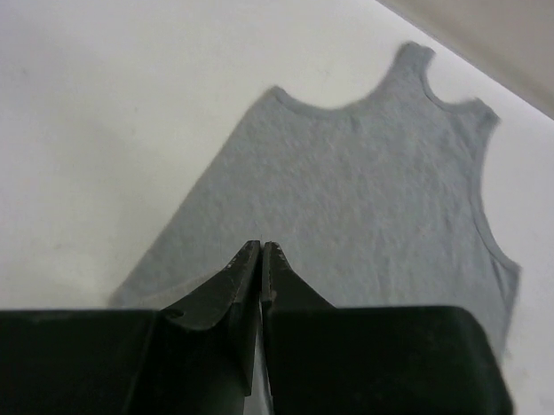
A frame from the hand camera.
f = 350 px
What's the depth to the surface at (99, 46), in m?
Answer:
0.339 m.
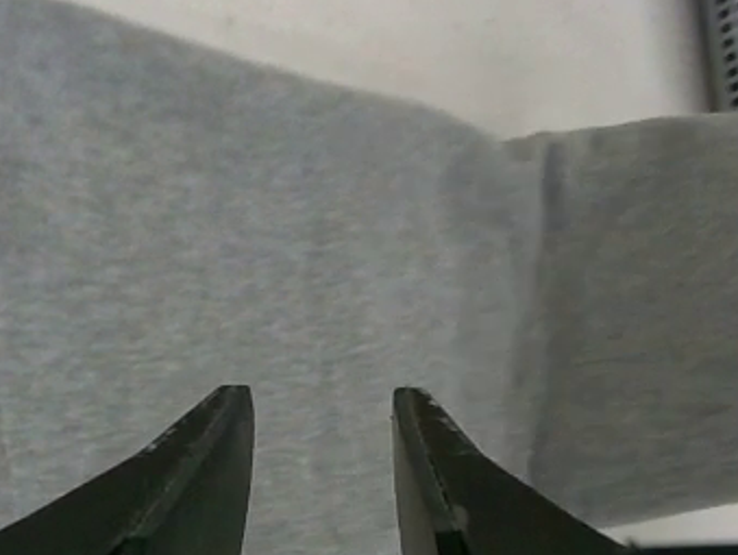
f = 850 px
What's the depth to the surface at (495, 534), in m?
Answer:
0.081 m.
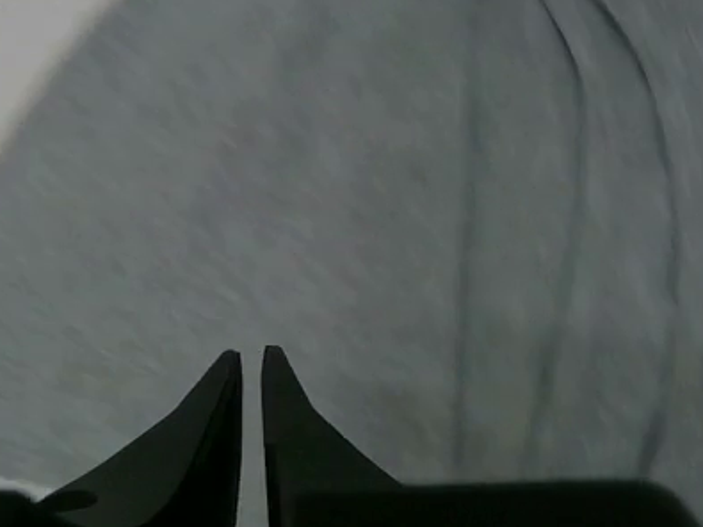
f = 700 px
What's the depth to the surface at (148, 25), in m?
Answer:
0.271 m.
